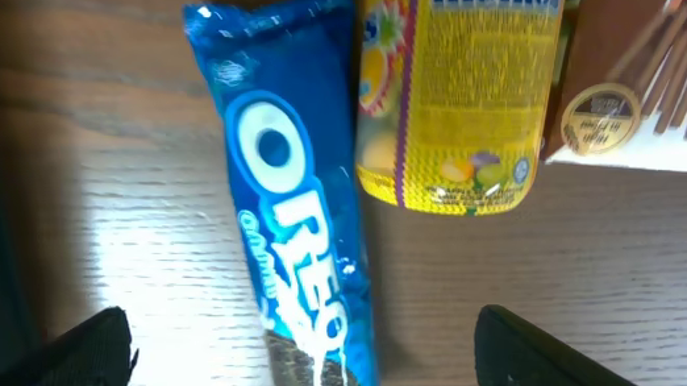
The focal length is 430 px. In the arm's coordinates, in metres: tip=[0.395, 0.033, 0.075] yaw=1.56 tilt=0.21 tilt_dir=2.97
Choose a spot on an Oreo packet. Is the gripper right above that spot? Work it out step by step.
Oreo packet: at (271, 52)
Where the gripper would land: (291, 259)
Offset right in the picture ≈ -0.006 m
Offset up in the picture ≈ 0.066 m
Picture right, in the arm's axes = (cos(yaw), sin(yaw)) = (cos(1.56), sin(1.56)) = (0.011, 1.000)
Picture up, in the arm's axes = (-sin(yaw), cos(yaw)) = (-1.000, 0.011)
Move = offset right · picture right + offset up · picture up = -0.006 · (0.011, 1.000) + 0.066 · (-1.000, 0.011) = (-0.066, -0.005) m
Target = tip + move = (0.395, 0.033) + (-0.066, -0.005) = (0.329, 0.028) m
Length of the move = √((-0.066)² + (-0.005)²) = 0.066 m
Lined up (within 0.02 m)? 0.066 ≥ 0.02, so no
